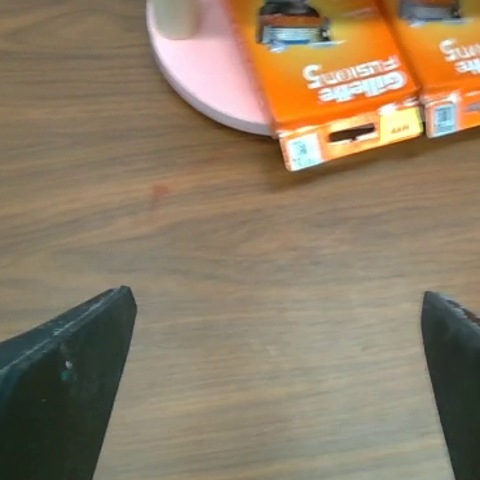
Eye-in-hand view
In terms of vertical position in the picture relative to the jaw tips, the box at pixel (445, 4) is further up.
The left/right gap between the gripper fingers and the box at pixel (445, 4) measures 11 cm right.
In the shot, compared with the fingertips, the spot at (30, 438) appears lower.
